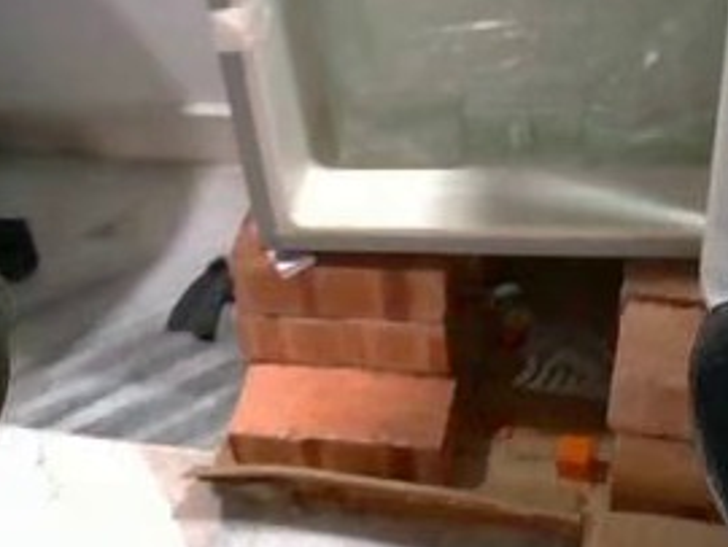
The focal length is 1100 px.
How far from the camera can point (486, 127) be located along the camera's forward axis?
0.963 meters

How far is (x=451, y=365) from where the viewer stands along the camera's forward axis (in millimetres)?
1035

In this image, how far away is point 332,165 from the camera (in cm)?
100.5

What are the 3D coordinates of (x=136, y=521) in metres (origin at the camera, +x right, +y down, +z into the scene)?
(-0.219, 0.237, 1.032)

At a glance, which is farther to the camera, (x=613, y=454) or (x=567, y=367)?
(x=567, y=367)

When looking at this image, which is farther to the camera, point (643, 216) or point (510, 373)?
point (510, 373)

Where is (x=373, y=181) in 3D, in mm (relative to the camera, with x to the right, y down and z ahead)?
(6, -82, 984)

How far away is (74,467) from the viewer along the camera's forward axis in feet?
3.579

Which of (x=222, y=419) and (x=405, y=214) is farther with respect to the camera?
(x=222, y=419)

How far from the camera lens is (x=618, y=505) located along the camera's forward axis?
0.921 meters

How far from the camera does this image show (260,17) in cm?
84.4

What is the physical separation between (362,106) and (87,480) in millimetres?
460

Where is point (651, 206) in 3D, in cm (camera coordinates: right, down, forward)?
(23.3, -5.5, 92.0)

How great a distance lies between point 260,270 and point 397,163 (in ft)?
0.523

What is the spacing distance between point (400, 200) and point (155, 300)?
1.395 feet

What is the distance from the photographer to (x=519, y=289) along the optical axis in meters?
1.177

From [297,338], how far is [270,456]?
0.379 feet

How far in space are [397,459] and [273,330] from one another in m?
0.172

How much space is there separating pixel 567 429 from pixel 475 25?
15.45 inches

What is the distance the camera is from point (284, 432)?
1.009 m

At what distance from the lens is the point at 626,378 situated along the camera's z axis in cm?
87.7
